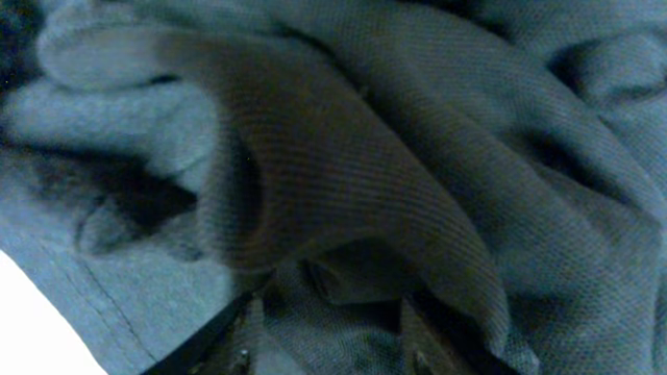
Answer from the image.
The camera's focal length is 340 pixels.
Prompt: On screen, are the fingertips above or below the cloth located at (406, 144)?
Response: below

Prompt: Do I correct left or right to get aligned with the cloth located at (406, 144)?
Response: right

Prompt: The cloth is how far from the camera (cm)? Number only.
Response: 7.8

